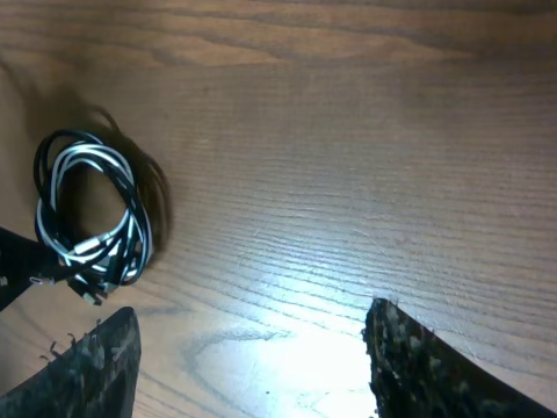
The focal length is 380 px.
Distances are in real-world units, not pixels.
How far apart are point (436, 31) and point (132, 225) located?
0.23 m

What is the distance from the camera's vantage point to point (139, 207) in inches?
10.67

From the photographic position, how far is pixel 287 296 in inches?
10.04

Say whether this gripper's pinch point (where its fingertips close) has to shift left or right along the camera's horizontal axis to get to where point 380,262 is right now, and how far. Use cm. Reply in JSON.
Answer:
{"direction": "right", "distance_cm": 6.9}

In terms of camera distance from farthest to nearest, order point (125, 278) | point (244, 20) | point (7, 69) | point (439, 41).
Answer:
point (7, 69)
point (125, 278)
point (244, 20)
point (439, 41)

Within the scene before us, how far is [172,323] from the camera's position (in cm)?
28.8

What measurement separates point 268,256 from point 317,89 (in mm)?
112

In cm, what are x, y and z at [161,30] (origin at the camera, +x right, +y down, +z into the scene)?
(-8.5, -13.0, 26.6)

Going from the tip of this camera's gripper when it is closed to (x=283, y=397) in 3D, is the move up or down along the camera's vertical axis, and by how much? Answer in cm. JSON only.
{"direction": "down", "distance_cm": 9.7}

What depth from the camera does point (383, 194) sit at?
22.9 centimetres

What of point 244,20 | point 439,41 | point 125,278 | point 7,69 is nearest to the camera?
point 439,41

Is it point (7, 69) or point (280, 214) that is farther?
point (7, 69)

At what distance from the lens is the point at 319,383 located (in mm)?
254

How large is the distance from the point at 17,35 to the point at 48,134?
0.10 meters

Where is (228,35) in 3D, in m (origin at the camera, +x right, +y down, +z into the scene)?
(-0.034, -0.117, 0.250)

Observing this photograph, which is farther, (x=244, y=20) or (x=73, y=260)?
(x=73, y=260)

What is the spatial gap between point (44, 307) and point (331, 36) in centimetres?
33.8

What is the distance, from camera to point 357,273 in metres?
0.24

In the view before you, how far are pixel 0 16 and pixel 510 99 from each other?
40.8cm

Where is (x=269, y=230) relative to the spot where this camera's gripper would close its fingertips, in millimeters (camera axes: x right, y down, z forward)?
(2, -20, 160)

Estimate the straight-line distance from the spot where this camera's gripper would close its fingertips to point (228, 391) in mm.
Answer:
212

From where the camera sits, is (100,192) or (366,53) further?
(100,192)

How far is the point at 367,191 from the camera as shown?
0.760 feet

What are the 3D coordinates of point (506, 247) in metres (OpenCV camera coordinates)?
(0.121, 0.021, 0.212)

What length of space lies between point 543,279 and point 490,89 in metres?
0.10

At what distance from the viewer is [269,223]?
254 millimetres

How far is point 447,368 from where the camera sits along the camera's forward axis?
0.215 feet
